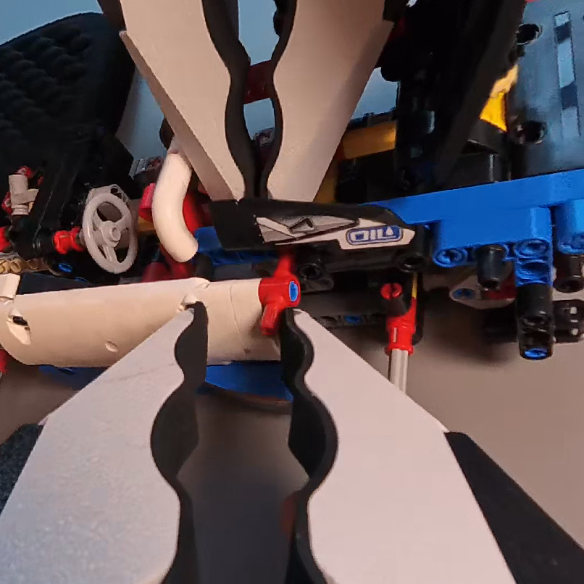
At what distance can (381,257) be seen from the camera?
0.462ft

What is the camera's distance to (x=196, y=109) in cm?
13.9

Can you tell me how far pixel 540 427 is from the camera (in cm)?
14.9

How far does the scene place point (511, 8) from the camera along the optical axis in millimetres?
104
